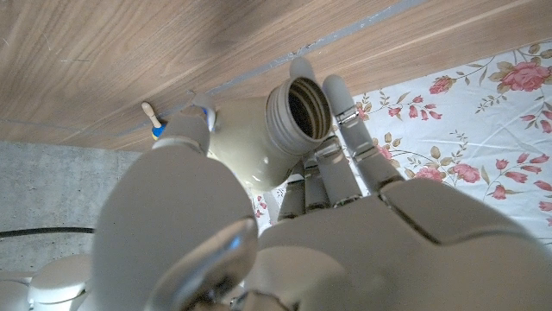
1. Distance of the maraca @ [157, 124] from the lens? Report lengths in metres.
Roughly 0.514 metres.
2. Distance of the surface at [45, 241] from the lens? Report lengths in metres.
Roughly 0.658 metres.
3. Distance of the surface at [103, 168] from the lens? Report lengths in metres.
Roughly 0.788 metres.
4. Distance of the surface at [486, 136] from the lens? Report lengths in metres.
Roughly 0.395 metres.
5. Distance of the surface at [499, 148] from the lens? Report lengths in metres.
Roughly 0.384 metres.
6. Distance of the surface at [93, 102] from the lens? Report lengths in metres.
Roughly 0.411 metres.
